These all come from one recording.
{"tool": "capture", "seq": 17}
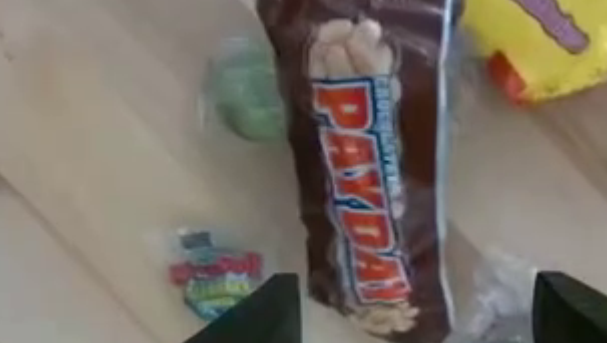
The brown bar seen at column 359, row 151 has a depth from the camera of 13.6 cm.
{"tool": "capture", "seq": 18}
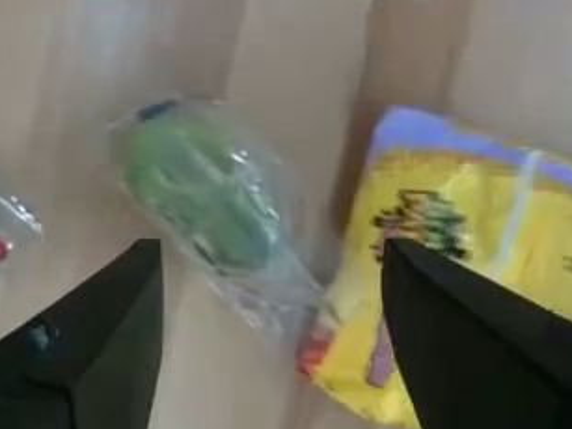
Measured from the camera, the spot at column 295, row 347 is 16.2 cm away.
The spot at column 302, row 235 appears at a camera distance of 15.5 cm.
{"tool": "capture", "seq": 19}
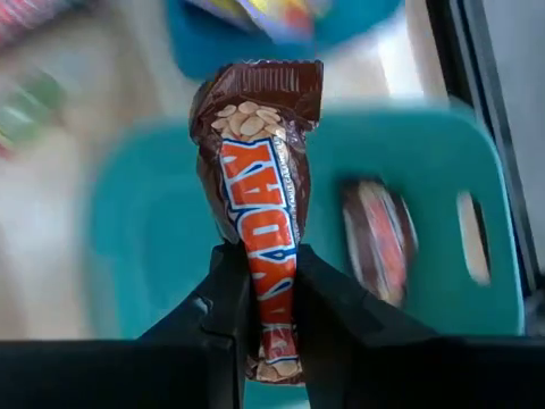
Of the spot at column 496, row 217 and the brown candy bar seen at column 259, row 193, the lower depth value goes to the brown candy bar seen at column 259, row 193.
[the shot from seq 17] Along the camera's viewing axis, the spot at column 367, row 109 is 13.1 cm out.
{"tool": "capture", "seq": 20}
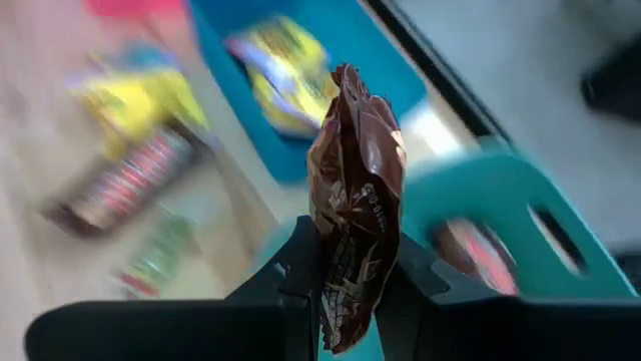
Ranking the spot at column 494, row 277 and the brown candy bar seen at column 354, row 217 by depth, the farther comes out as the spot at column 494, row 277.
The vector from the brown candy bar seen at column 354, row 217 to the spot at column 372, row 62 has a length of 23.3 cm.
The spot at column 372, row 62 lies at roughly 27.8 cm from the camera.
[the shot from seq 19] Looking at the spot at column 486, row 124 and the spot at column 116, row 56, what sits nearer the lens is the spot at column 116, row 56.
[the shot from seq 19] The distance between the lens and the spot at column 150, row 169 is 18.6 cm.
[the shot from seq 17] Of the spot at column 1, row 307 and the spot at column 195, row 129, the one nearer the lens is the spot at column 195, row 129.
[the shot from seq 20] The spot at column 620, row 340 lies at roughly 3.7 cm from the camera.
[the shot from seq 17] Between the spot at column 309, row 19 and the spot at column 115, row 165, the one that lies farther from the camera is the spot at column 115, row 165.
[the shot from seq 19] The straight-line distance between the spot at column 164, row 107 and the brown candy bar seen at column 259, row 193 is 15.7 cm.
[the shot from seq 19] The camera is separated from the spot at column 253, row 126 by 9.5 cm.
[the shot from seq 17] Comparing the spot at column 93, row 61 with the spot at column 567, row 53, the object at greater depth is the spot at column 93, row 61.
